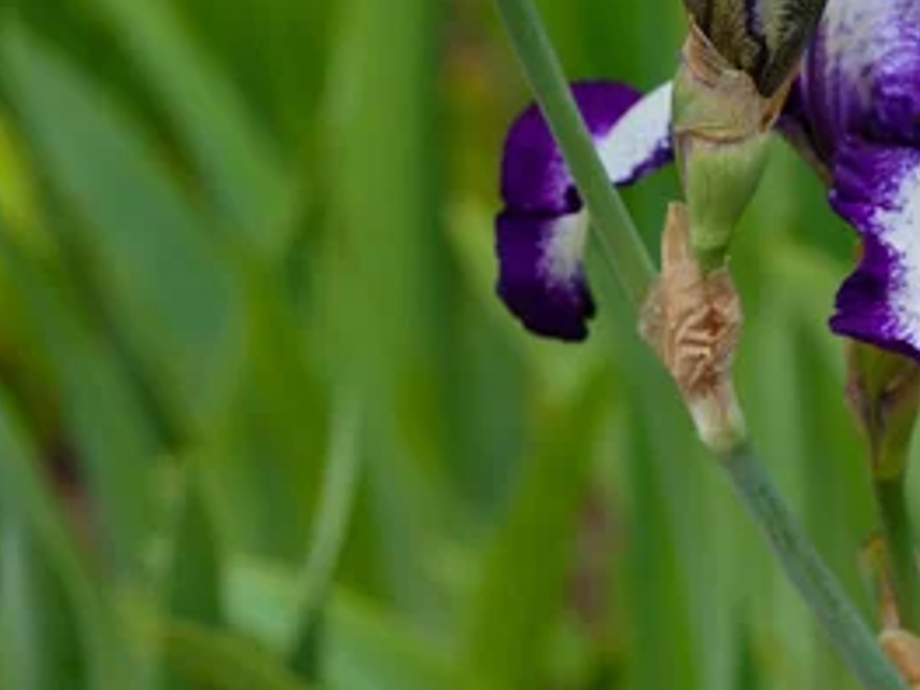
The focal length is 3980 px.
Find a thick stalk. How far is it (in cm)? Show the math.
Pixel: (900, 551)
Opposite edges: (886, 478), (918, 635)
Apparent span = sqrt((918 - 886)^2 + (635 - 478)^2) = 160 px
Physical span ≈ 2.2 cm
Distance from the camera = focal length * physical span / apparent span = 3980 * 2.2 / 160 = 54.7 cm
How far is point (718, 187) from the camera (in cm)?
50.1
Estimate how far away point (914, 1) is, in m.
0.542
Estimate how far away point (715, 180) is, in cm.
50.1
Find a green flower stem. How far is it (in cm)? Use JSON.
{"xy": [557, 96], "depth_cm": 49.4}
